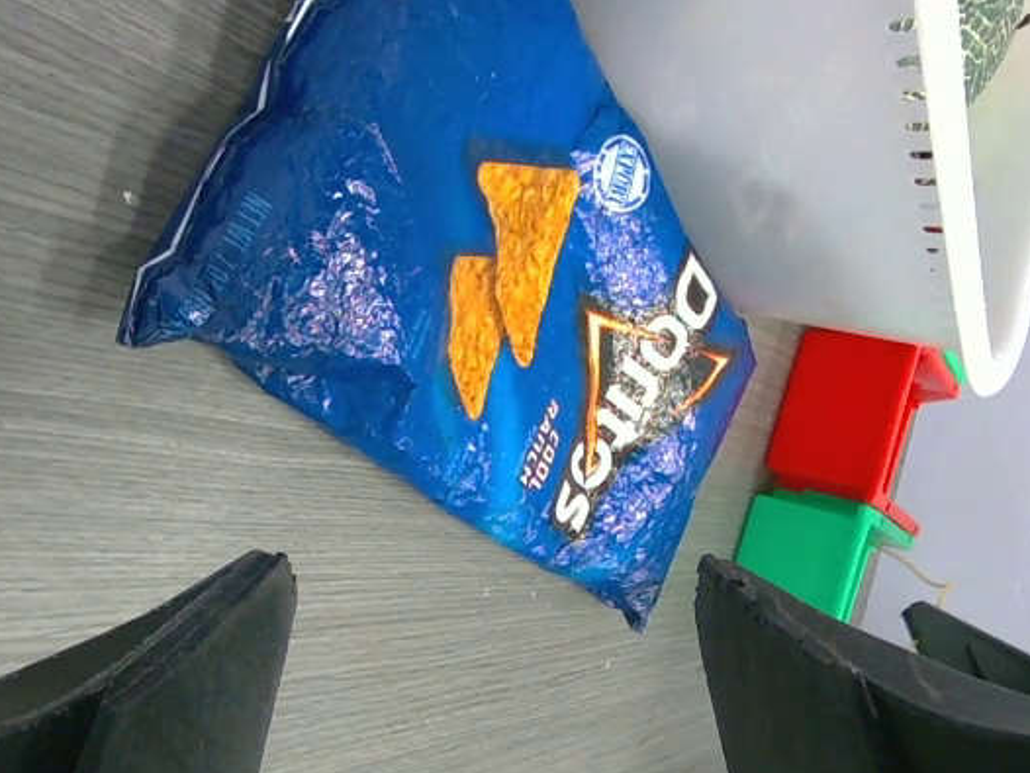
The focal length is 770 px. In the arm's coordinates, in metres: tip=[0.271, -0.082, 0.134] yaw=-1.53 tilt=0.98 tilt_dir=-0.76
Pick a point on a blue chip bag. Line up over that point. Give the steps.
Blue chip bag: pixel (431, 243)
Spot straight below the gripper: (197, 462)
Error right in the image ≈ 0.059 m
Error up in the image ≈ 0.063 m
Image right, in the arm's axes = (cos(yaw), sin(yaw)) = (cos(-1.53), sin(-1.53)) = (0.041, -0.999)
Image up, in the arm's axes = (-sin(yaw), cos(yaw)) = (0.999, 0.041)
Move = error right × image right + error up × image up = 0.059 × (0.041, -0.999) + 0.063 × (0.999, 0.041) = (0.065, -0.056) m
Goal = tip + move = (0.271, -0.082) + (0.065, -0.056) = (0.336, -0.138) m
Distance to move = √(0.065² + (-0.056)²) = 0.086 m
Lined up to begin with (within 0.02 m)? 0.086 ≥ 0.02, so no
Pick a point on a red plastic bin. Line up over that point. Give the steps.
Red plastic bin: pixel (856, 390)
Spot straight below the gripper: (197, 462)
Error right in the image ≈ 0.414 m
Error up in the image ≈ -0.019 m (as if seen from straight overhead; perspective puts the point's pixel above the landing spot)
Image right, in the arm's axes = (cos(yaw), sin(yaw)) = (cos(-1.53), sin(-1.53)) = (0.041, -0.999)
Image up, in the arm's axes = (-sin(yaw), cos(yaw)) = (0.999, 0.041)
Move = error right × image right + error up × image up = 0.414 × (0.041, -0.999) + (-0.019) × (0.999, 0.041) = (-0.002, -0.414) m
Goal = tip + move = (0.271, -0.082) + (-0.002, -0.414) = (0.269, -0.496) m
Distance to move = √((-0.002)² + (-0.414)²) = 0.414 m
Lined up to begin with (within 0.02 m)? 0.414 ≥ 0.02, so no
